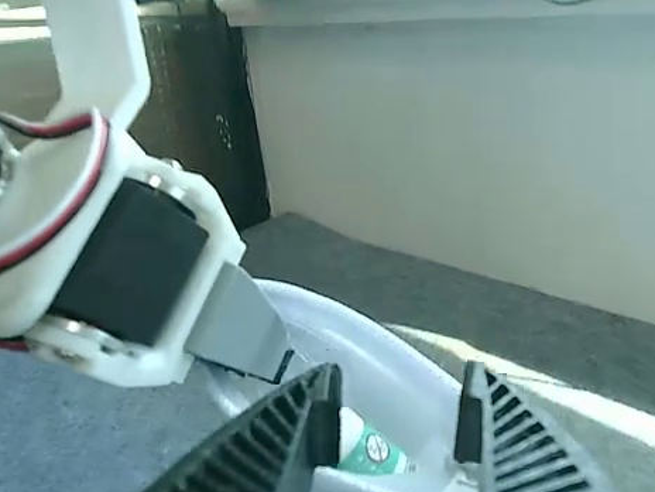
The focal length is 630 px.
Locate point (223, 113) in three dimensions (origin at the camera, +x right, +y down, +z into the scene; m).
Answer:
(-0.128, -0.164, 0.814)

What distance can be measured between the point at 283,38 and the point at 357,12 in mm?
154

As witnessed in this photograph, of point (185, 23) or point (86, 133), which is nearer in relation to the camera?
point (86, 133)

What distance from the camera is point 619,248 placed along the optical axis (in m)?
0.487

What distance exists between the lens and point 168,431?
43.9cm

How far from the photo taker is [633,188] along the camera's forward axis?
1.518ft

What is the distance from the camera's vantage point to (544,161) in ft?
1.686

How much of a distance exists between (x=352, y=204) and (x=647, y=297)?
0.340 meters

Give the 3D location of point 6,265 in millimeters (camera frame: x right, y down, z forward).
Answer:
(-74, 5, 155)

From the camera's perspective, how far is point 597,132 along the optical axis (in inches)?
18.52

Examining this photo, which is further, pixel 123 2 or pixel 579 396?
pixel 579 396

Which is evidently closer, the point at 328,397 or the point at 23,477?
the point at 328,397

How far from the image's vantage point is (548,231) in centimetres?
53.2

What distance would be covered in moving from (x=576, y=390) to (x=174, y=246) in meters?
0.337

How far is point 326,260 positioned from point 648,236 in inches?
12.54

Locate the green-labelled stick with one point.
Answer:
(371,447)

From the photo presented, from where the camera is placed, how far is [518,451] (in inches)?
3.76

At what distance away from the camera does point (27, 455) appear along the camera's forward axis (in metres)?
0.438
